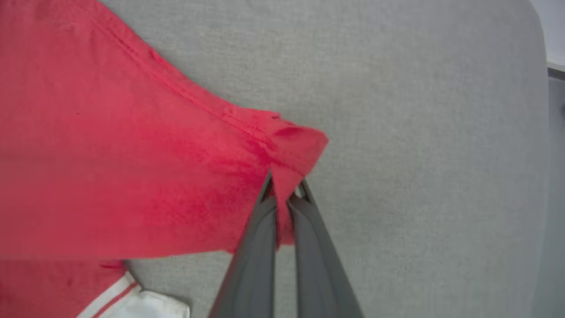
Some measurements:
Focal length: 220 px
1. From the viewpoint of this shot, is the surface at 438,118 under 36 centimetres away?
yes
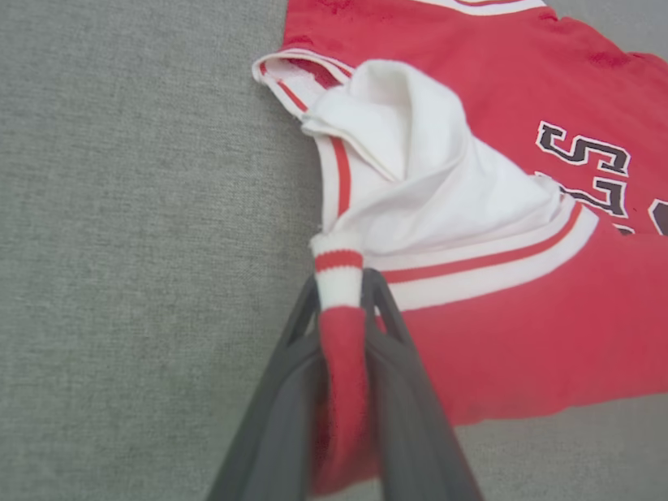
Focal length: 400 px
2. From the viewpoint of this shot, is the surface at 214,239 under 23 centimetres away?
yes
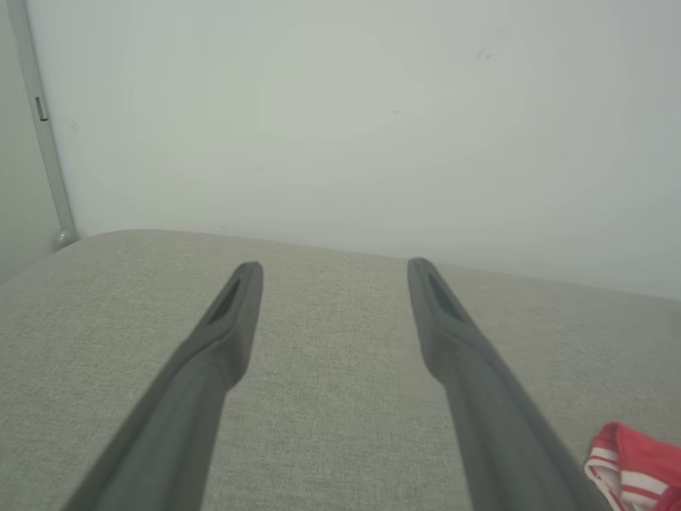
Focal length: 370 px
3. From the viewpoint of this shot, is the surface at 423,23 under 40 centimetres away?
no
